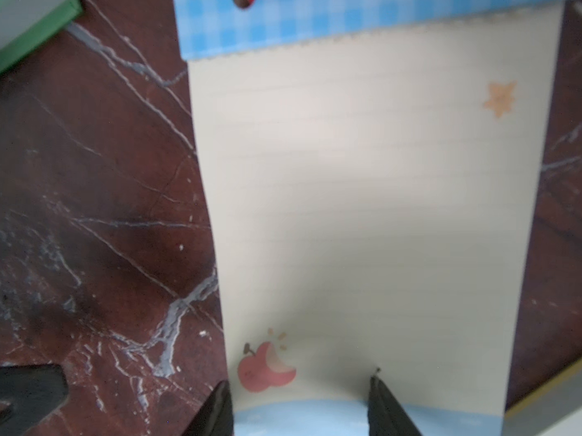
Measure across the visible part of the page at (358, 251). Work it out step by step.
Real size ~ 10.2 cm
Endpoints: (218, 270), (529, 229)
Size in the image = sqrt((529 - 218)**2 + (270 - 229)**2) = 314 px
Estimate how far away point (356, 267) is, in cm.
8.6
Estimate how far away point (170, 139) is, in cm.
10.0
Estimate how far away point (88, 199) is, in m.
0.112
